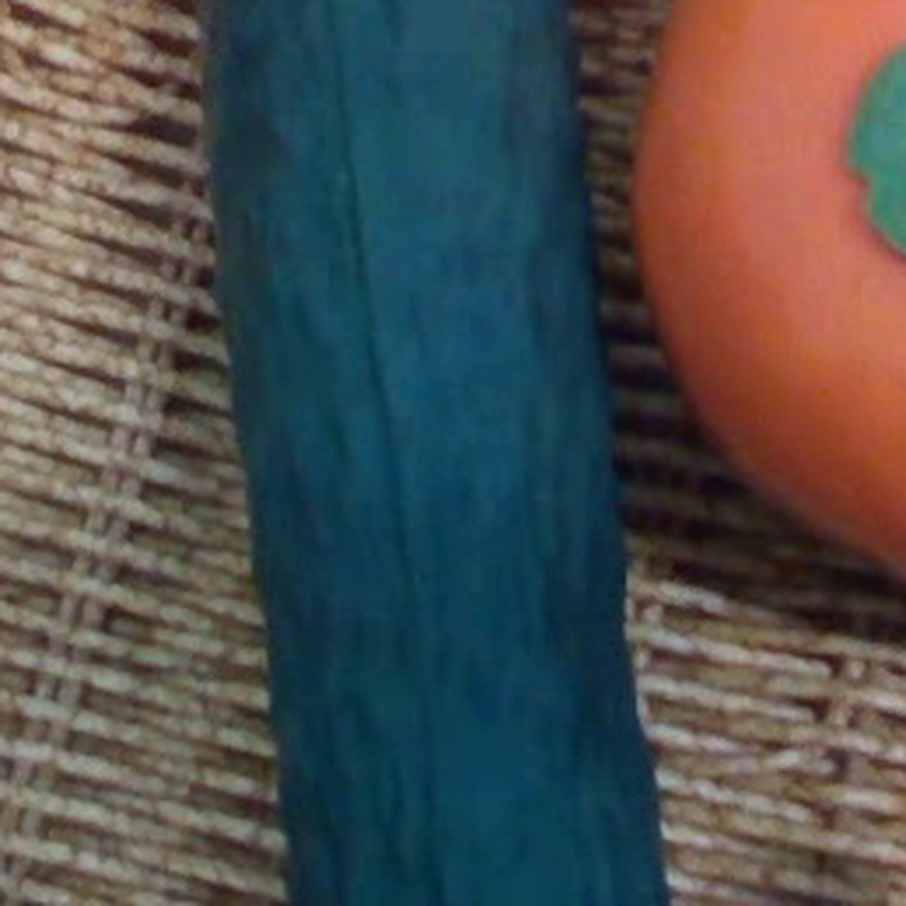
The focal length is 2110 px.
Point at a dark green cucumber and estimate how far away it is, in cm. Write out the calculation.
Pixel: (453, 655)
Opposite edges: (263, 605), (625, 568)
Apparent size = √((625 - 263)² + (605 - 568)²) = 364 px
Actual size ≈ 3.4 cm
Distance from the camera = focal length × actual size / apparent size = 2110 × 3.4 / 364 = 19.7 cm
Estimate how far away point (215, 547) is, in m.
0.24
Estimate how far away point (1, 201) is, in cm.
25.2
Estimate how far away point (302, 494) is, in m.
0.20
